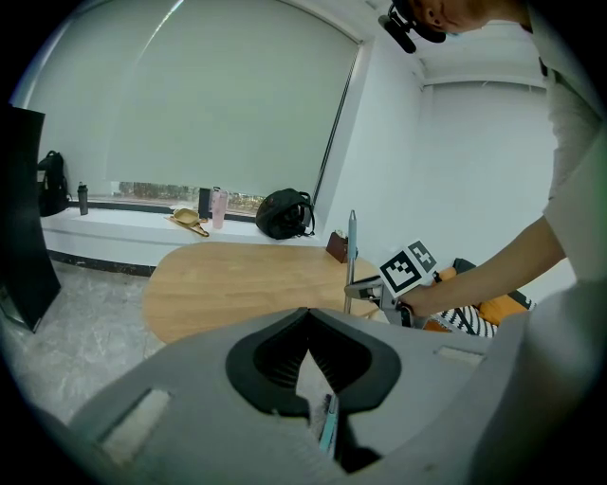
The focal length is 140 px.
3D dist the broom at 351,248 to the surface at 358,225: 1.08 m.
estimated depth of the surface at 228,137: 0.78 m.
distance camera to the broom at 351,248: 0.34 m.
camera range to the surface at 187,266: 0.38 m.
the surface at 338,226 camera distance: 1.22 m.
sensor-to-surface at 269,234 distance: 0.94 m.
depth of the surface at 249,226: 1.06 m.
camera range to the surface at 358,225: 1.33 m.
